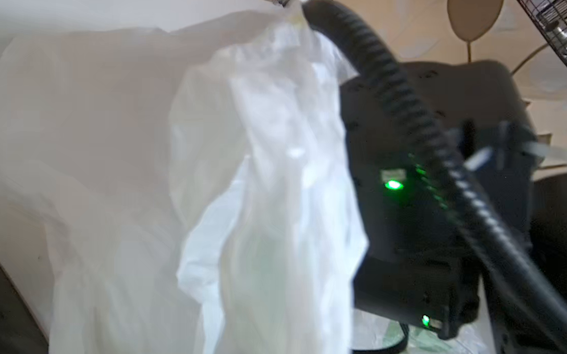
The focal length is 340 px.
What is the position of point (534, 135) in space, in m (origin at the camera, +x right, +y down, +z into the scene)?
(0.075, -0.012, 0.116)

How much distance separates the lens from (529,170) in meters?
0.123

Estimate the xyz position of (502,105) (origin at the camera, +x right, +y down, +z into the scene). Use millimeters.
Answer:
(68, -21, 120)

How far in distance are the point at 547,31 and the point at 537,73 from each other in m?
0.138

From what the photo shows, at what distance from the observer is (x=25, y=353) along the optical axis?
0.707ft

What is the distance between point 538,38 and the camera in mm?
581

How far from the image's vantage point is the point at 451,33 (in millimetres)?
649

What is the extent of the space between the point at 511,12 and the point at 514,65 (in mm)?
76

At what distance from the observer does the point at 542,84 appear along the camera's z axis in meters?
0.586

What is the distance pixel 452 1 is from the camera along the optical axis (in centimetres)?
64.2

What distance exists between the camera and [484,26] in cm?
62.0

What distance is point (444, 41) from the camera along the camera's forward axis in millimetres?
658

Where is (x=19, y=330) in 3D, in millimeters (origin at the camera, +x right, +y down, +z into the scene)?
(-190, 103, 218)

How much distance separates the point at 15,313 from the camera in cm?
21.9
